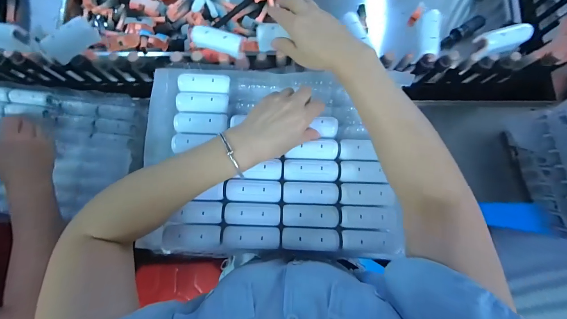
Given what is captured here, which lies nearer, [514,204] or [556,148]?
[556,148]

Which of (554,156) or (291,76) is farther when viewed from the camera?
(554,156)

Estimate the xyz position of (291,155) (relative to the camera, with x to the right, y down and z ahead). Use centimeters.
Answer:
(1.1, -0.6, 37.9)

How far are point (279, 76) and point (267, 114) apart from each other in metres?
0.11

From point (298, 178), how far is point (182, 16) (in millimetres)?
573

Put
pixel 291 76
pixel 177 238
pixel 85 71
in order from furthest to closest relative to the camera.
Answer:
pixel 85 71 → pixel 291 76 → pixel 177 238

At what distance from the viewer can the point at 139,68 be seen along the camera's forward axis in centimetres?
49.9

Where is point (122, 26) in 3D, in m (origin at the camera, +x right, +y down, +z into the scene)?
(-0.420, -0.349, 0.681)

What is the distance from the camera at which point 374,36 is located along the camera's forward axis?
1129 millimetres

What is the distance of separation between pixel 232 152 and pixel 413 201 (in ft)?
0.70

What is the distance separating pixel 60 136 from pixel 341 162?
0.56 m

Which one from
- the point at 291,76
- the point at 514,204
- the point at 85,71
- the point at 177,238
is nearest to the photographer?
the point at 177,238

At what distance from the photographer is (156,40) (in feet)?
2.16

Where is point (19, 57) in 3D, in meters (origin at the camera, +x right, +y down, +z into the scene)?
(-0.487, -0.188, 0.475)

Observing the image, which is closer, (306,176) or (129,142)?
(306,176)

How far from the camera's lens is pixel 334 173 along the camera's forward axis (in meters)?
0.38

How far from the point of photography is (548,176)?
1.841 ft

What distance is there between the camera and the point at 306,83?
1.321ft

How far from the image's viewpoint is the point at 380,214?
1.199 feet

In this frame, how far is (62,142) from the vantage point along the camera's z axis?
52.9cm

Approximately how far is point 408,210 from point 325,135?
0.484 ft

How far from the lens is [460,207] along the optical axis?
28.8 centimetres

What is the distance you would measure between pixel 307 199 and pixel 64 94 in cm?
55.7
